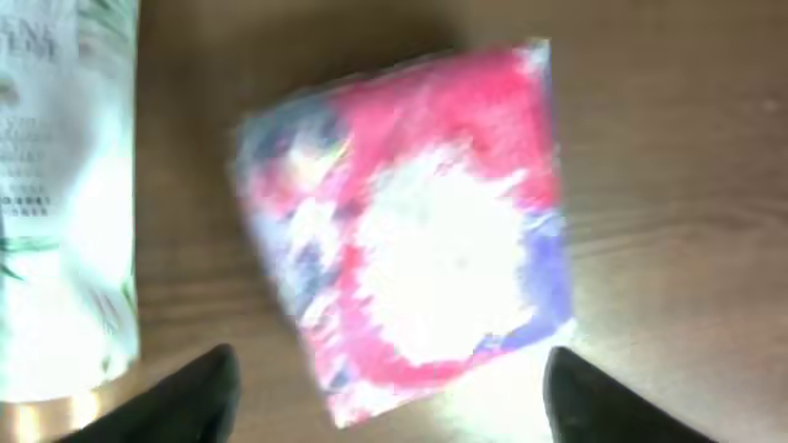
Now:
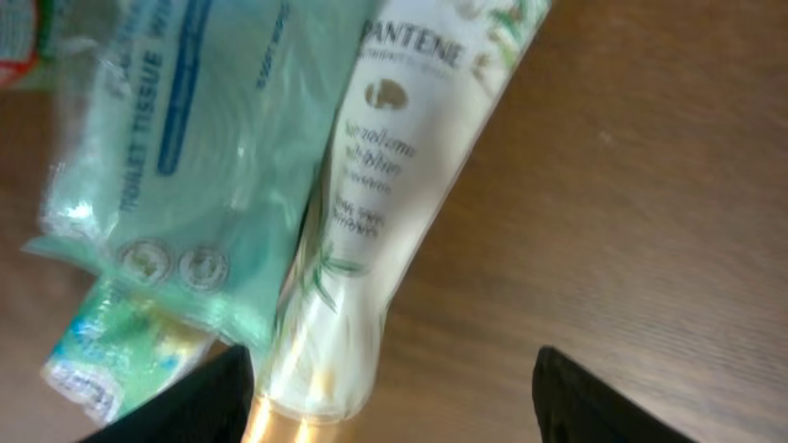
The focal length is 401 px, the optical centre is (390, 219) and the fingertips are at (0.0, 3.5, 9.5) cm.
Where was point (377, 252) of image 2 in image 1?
[59, 225]
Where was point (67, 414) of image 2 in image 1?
out of view
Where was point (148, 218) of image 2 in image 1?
out of view
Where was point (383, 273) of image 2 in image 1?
[83, 242]
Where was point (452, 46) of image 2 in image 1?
[44, 44]
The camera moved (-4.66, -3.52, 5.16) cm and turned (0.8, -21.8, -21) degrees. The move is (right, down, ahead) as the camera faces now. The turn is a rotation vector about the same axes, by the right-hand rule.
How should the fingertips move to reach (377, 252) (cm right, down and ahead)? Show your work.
Match in image 1: (59, 225)
Lens distortion: small
Without the rotation = (59, 225) rotated by (-0.8, 21.8, 21) degrees = (274, 157)
Parallax in x = 274 - 377 = -103 px
Pixels from centre = 274 - 390 = -116 px
Depth = (focal length * move right - pixels from centre * move ahead) / parallax = (401 * (-4.66) - (-116) * 5.16) / (-103) = (-1868.66 - (-598.56)) / (-103) = -1270.1 / (-103) = 12.3 cm
Right of the camera = (x - centre x) * depth / focal length = (377 - 390) * 12.3 / 401 = -0.4 cm
Down from the camera = (y - centre y) * depth / focal length = (252 - 219) * 12.3 / 401 = 1.0 cm
From the fingertips = (right, down, depth) - fingertips = (-0.4, 1.0, 12.3) - (0.0, 3.5, 9.5) = (-0.4, -2.5, 2.8) cm
Between the fingers? no
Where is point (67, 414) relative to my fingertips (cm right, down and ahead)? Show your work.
Match in image 1: out of view, so can't triangulate
Depth: about 22.6 cm
Right of the camera: about -18.5 cm
Down from the camera: about 11.1 cm
From the fingertips = (right, down, depth) - fingertips = (-18.5, 11.1, 22.6) - (0.0, 3.5, 9.5) = (-18.5, 7.6, 13.1) cm
Between the fingers? no
